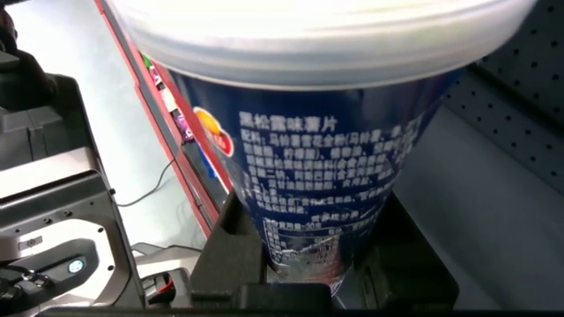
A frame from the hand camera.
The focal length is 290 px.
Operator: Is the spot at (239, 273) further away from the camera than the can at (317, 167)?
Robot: yes
